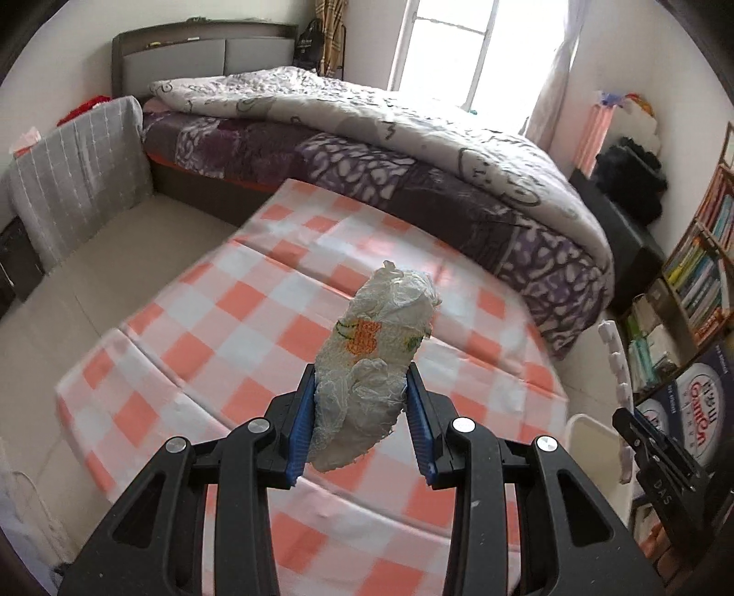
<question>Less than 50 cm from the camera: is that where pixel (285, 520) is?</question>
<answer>yep</answer>
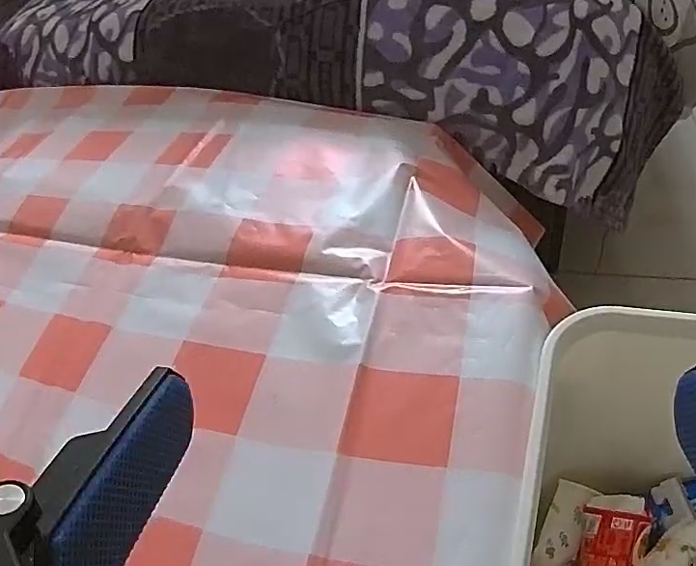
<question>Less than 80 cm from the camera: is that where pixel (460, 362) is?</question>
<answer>yep</answer>
